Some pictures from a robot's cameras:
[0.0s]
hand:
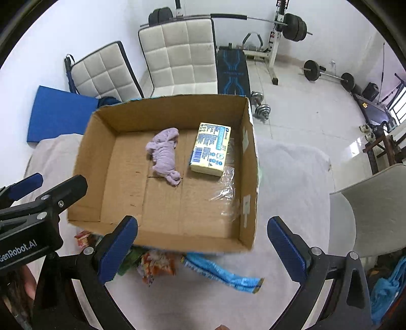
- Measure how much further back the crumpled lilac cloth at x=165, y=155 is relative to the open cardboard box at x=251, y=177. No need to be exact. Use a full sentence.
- From the camera, the crumpled lilac cloth at x=165, y=155 is more distant than the open cardboard box at x=251, y=177 by 7 centimetres.
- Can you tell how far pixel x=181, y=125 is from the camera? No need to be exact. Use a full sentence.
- From where the picture was taken, pixel x=181, y=125 is about 34 centimetres away.
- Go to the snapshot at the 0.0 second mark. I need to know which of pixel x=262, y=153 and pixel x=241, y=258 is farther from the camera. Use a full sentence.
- Measured from the camera, the farther of pixel x=262, y=153 and pixel x=241, y=258 is pixel x=262, y=153.
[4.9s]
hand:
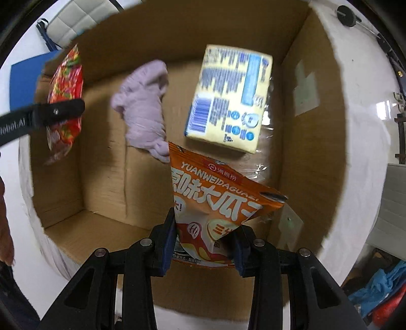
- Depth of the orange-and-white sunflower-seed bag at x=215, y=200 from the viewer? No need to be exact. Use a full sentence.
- From where the picture was taken, the orange-and-white sunflower-seed bag at x=215, y=200 is about 9 centimetres away.
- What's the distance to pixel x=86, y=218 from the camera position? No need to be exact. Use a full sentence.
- The depth at pixel x=86, y=218 is 21 centimetres.
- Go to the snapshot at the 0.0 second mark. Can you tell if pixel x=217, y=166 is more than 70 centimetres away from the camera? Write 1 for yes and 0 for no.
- 0
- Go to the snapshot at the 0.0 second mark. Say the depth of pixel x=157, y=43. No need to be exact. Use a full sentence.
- The range from the camera to pixel x=157, y=43 is 59 centimetres.
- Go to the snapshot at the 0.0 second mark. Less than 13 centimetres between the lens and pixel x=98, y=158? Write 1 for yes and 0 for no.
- 0
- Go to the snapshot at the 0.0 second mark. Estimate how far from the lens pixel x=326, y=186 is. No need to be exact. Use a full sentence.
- In camera coordinates, pixel x=326, y=186 has a depth of 29 centimetres.
